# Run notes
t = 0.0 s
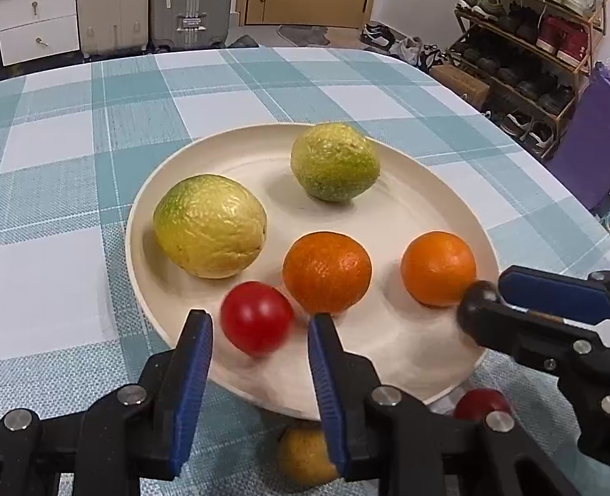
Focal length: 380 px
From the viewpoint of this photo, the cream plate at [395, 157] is 25 cm away.
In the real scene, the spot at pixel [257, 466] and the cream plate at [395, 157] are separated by 21 cm, point to point.
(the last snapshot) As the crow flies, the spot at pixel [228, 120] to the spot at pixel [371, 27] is 293 cm.
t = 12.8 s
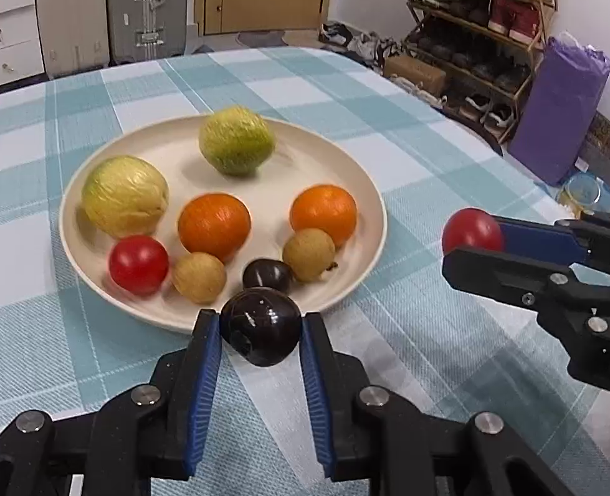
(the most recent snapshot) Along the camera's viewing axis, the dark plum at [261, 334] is 11 cm out.
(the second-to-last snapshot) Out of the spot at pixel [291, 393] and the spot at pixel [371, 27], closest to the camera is the spot at pixel [291, 393].
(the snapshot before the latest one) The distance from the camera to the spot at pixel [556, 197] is 32 cm.
